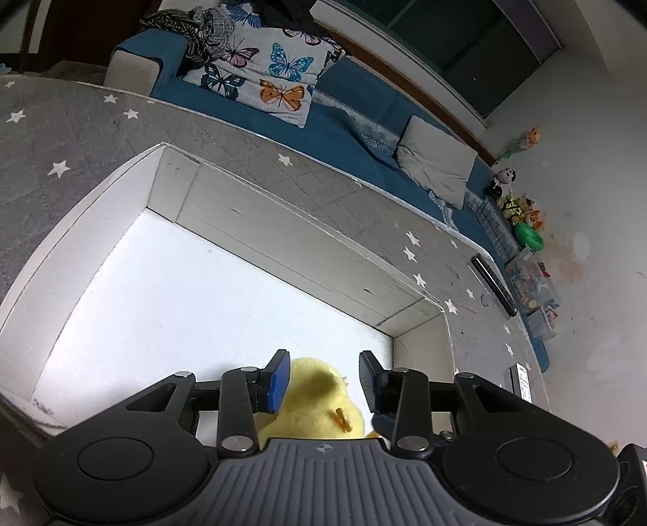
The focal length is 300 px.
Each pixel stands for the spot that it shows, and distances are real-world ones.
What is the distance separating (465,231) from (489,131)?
59.29 inches

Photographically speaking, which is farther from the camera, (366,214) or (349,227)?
(366,214)

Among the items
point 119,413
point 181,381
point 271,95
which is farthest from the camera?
point 271,95

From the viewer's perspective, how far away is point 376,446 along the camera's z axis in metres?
0.061

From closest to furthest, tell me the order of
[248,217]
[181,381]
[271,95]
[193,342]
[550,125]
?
[181,381] → [193,342] → [248,217] → [271,95] → [550,125]

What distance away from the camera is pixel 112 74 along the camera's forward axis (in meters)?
0.609

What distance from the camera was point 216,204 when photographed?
20.5cm

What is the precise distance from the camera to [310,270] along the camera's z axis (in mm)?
246

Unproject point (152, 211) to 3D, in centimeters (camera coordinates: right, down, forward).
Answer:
(-14.2, -6.0, 21.3)

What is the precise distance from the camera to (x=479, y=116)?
231.1 cm

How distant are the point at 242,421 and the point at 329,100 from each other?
1757mm

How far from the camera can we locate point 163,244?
207 mm

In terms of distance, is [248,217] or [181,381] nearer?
[181,381]

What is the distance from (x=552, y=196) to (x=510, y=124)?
91.5cm

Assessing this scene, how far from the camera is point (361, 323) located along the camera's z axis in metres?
0.290

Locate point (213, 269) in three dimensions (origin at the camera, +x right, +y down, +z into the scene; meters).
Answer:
(-0.088, -0.012, 0.224)

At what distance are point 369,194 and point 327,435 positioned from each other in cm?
39.5

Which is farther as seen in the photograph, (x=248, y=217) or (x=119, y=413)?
(x=248, y=217)

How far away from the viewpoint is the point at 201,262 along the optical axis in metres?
0.220

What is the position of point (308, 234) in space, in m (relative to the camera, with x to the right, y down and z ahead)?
(-0.013, -0.037, 0.220)

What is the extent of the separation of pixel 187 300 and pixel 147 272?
1.42 inches

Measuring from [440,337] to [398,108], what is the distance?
5.833ft

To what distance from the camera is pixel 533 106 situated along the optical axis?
1.900 m
